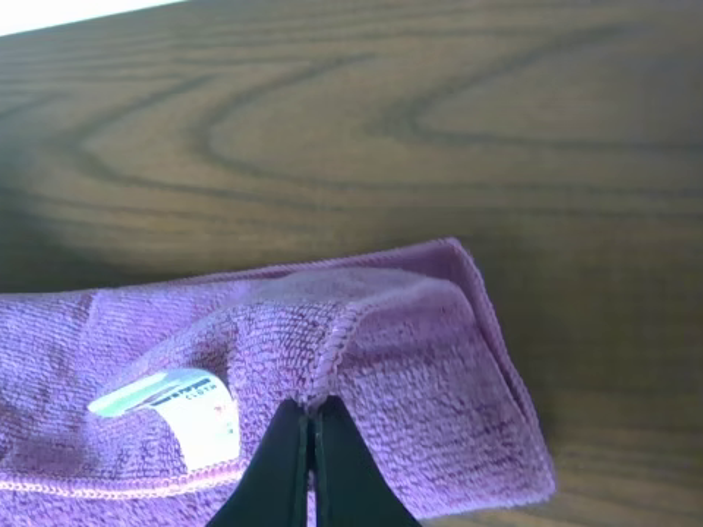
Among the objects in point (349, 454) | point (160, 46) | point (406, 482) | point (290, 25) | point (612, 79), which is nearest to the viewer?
point (349, 454)

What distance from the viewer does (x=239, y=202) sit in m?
0.227

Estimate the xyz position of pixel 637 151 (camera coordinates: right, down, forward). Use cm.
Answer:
(11.0, -4.3, 19.3)

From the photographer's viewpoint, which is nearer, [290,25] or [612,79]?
[612,79]

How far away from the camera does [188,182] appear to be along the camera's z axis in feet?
0.782

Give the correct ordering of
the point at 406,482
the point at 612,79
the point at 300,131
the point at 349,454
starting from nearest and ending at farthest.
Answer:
the point at 349,454
the point at 406,482
the point at 612,79
the point at 300,131

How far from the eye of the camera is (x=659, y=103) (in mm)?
197

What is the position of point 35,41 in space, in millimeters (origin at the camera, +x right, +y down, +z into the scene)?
(-224, -158, 314)

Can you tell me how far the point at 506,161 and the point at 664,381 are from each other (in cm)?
9.7

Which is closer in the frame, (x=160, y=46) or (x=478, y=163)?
(x=478, y=163)

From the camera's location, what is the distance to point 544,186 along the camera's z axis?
196mm

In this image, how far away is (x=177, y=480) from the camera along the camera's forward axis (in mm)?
145

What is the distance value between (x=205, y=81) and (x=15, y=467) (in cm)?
20.7

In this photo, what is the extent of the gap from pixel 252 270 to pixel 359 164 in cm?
6.8

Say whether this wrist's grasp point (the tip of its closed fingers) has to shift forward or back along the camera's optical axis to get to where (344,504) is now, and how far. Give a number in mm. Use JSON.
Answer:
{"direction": "back", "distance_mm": 37}

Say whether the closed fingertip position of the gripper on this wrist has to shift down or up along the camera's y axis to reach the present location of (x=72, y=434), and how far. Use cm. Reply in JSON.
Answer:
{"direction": "down", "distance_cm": 2.6}

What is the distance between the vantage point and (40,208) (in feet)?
0.847

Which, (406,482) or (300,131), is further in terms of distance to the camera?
(300,131)

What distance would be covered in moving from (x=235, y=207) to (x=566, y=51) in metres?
0.163

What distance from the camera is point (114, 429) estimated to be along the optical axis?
0.512 ft

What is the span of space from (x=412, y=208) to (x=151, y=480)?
0.142m

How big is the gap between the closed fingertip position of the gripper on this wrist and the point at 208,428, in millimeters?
54

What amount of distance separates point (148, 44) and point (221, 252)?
0.159 metres

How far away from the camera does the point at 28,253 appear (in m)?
0.249

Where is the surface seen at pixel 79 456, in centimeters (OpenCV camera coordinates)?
(-9.3, 6.6, 15.4)

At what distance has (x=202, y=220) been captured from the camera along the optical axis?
0.750ft

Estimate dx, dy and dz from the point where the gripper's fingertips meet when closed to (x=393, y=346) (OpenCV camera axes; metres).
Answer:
(0.021, -0.010, 0.046)
